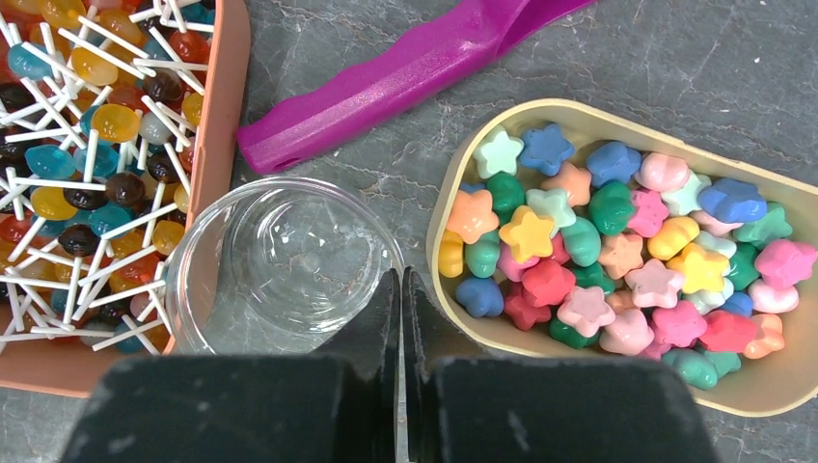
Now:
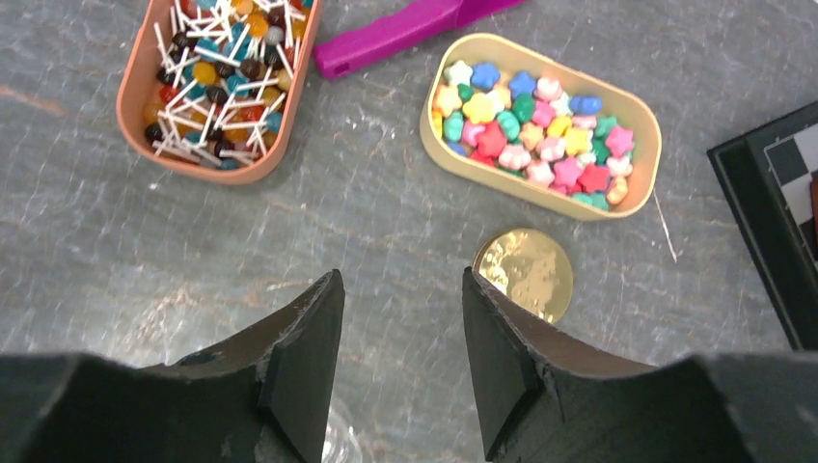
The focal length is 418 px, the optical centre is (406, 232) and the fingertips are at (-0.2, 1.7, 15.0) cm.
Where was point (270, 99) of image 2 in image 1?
[166, 243]
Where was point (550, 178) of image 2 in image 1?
[646, 342]
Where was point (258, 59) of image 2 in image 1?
[136, 172]
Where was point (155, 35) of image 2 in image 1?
out of view
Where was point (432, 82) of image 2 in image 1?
[451, 172]
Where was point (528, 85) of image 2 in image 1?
[624, 169]
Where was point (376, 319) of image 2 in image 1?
out of view
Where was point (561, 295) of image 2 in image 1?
out of view
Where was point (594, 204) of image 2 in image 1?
[716, 379]
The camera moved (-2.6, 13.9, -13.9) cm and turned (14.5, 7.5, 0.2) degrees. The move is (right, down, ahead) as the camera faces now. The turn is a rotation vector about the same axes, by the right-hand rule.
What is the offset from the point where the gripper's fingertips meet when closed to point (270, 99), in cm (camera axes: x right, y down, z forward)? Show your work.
Match in image 1: (166, 243)
Lens distortion: small
With the camera's turn undone = (166, 243) rotated by (-14.5, -7.5, -0.2) degrees = (74, 359)
Disparity in y = 359 - 99 = 260 px
Pixels from centre = 359 - 232 = 127 px
Depth = (focal length * move down - pixels from centre * move ahead) / disparity = (418 * 13.9 - 127 * (-13.9)) / 260 = (5810.2 - (-1765.3)) / 260 = 7575.5 / 260 = 29.1 cm
Right of the camera = (x - centre x) * depth / focal length = (270 - 406) * 29.1 / 418 = -9.5 cm
Down from the camera = (y - centre y) * depth / focal length = (99 - 232) * 29.1 / 418 = -9.3 cm
Offset = (right, down, depth) - fingertips = (-9.5, -9.3, 29.1) - (-0.2, 1.7, 15.0) = (-9.3, -11.0, 14.1) cm
Between the fingers? no
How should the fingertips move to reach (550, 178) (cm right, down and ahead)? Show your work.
Match in image 1: (646, 342)
Lens distortion: small
With the camera's turn undone = (646, 342) rotated by (-14.5, -7.5, -0.2) degrees = (598, 453)
Disparity in y = 453 - 178 = 275 px
Pixels from centre = 453 - 232 = 221 px
Depth = (focal length * move down - pixels from centre * move ahead) / disparity = (418 * 13.9 - 221 * (-13.9)) / 275 = (5810.2 - (-3071.9)) / 275 = 8882.1 / 275 = 32.3 cm
Right of the camera = (x - centre x) * depth / focal length = (550 - 406) * 32.3 / 418 = 11.1 cm
Down from the camera = (y - centre y) * depth / focal length = (178 - 232) * 32.3 / 418 = -4.2 cm
Offset = (right, down, depth) - fingertips = (11.1, -4.2, 32.3) - (-0.2, 1.7, 15.0) = (11.3, -5.9, 17.3) cm
Between the fingers? no
